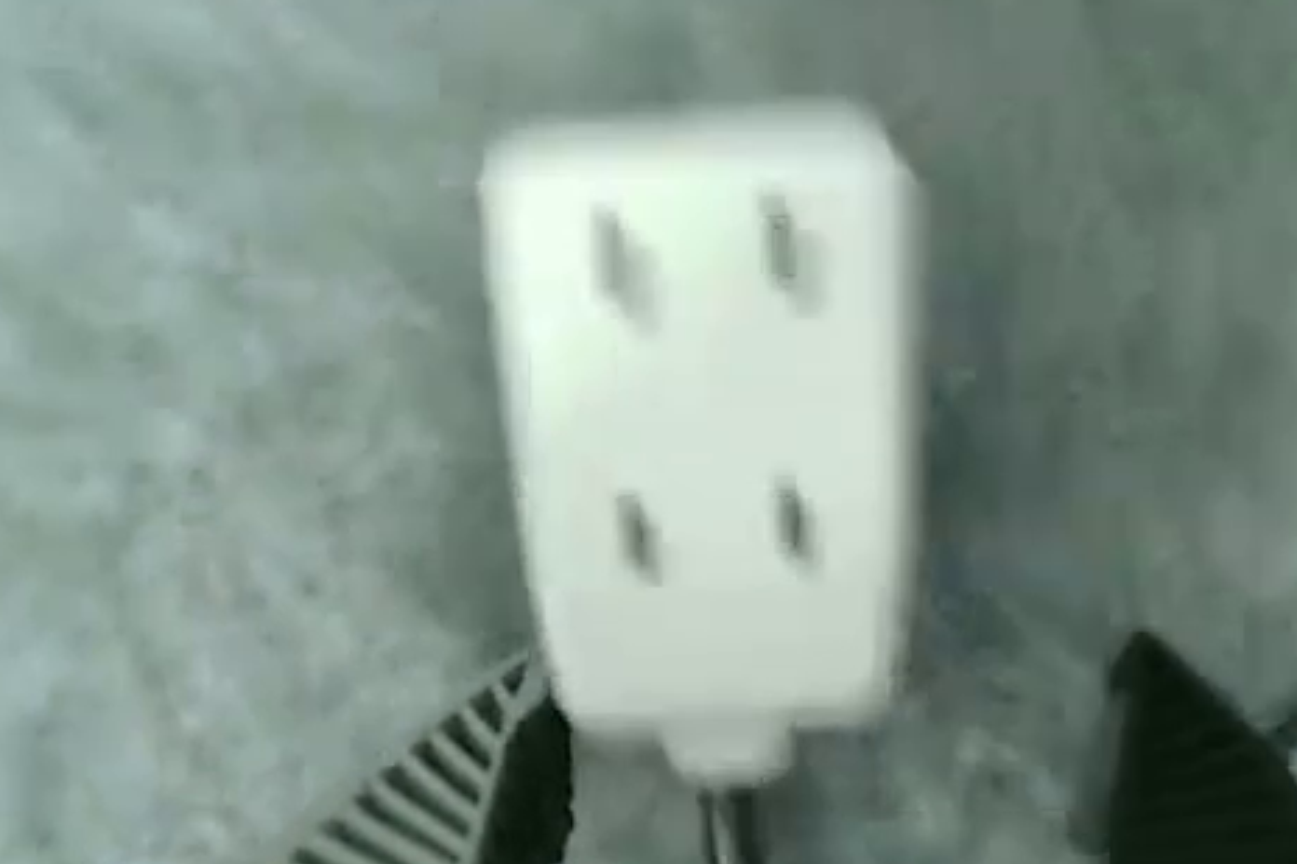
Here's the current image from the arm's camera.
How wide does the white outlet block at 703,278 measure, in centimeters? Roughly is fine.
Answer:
3 cm
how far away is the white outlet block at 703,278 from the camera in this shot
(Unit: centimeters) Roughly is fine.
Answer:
9 cm
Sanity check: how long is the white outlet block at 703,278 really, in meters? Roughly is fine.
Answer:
0.06 m
